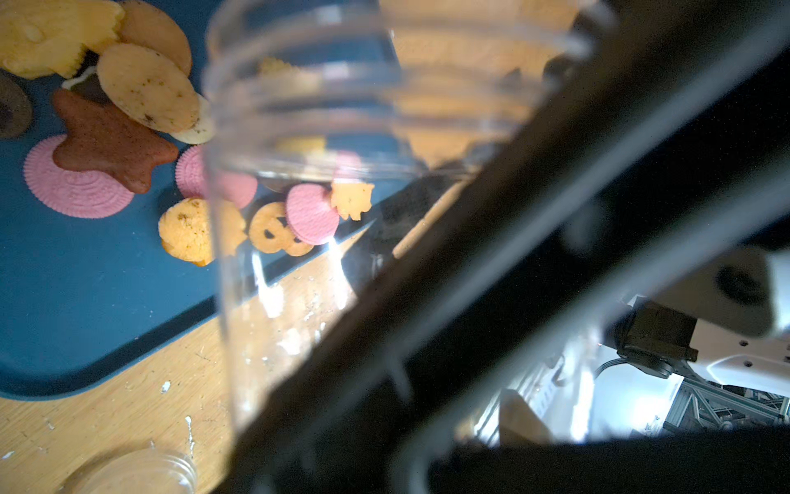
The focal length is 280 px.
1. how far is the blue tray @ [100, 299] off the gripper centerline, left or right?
left: 18.4 centimetres
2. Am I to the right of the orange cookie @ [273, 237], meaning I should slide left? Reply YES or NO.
YES
